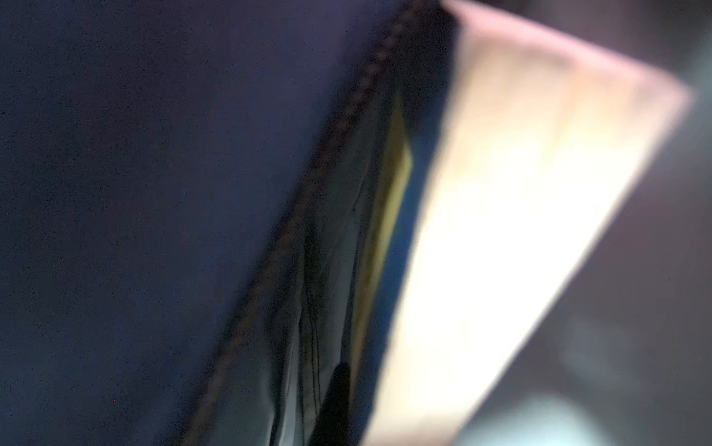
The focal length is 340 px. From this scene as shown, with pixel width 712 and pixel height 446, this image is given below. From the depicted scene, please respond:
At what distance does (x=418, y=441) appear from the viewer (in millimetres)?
68

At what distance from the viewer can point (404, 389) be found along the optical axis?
6.5 cm

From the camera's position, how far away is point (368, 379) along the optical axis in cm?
6.6

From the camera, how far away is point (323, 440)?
0.236 feet

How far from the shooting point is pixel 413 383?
66mm

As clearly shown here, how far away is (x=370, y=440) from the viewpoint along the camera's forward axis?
0.065 meters

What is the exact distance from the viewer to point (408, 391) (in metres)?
0.066

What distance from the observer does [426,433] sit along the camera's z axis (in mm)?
68
